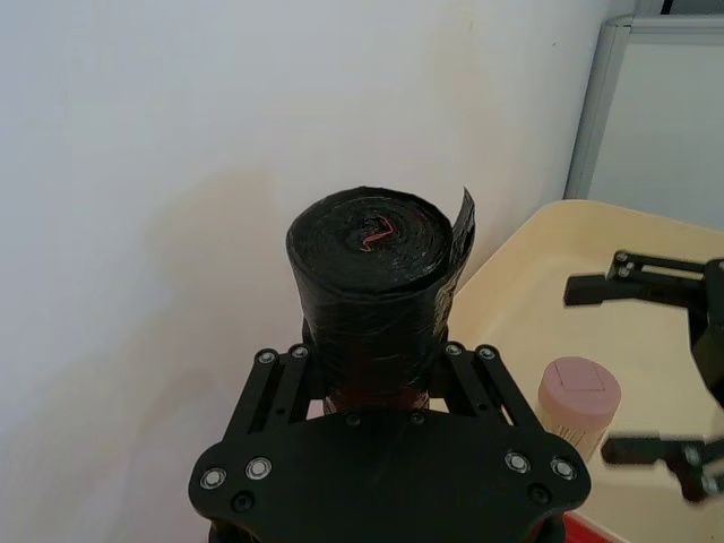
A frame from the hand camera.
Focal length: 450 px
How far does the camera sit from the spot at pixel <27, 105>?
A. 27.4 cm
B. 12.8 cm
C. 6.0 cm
B

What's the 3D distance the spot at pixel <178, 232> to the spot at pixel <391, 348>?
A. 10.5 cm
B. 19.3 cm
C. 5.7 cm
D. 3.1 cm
A

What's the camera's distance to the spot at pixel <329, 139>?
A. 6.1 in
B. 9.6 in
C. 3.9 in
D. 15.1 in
B

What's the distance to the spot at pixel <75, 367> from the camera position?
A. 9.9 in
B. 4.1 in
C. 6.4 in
C

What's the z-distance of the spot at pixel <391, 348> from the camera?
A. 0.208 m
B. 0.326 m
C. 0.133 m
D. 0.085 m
C

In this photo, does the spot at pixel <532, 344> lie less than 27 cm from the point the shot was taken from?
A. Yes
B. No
B

